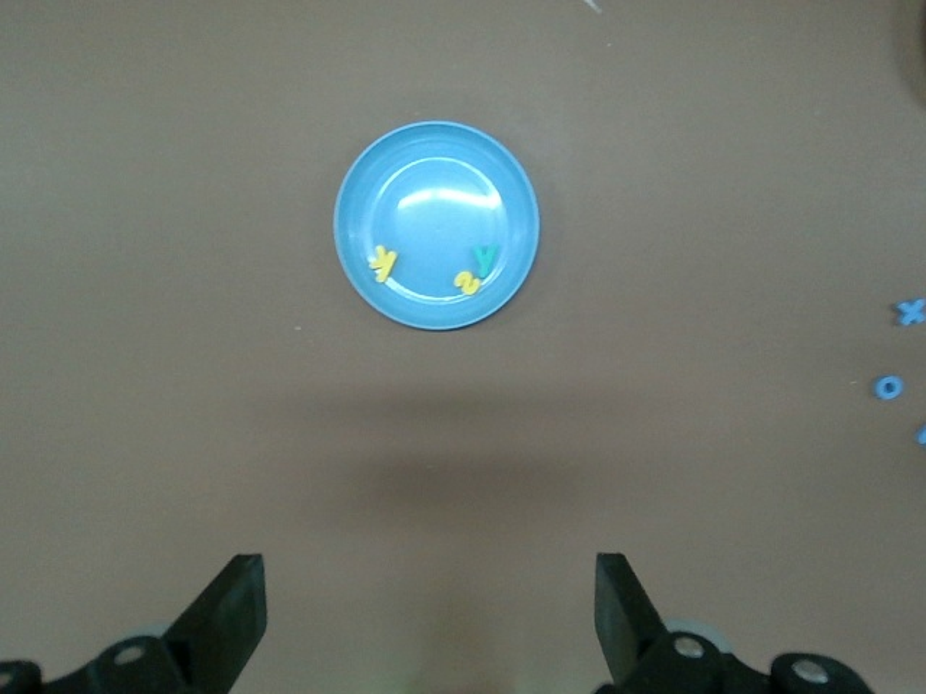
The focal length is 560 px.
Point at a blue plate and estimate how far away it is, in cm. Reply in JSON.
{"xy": [436, 210], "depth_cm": 55.1}
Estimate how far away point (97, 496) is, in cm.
61.1
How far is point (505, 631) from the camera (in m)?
0.63
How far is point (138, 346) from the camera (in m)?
0.58
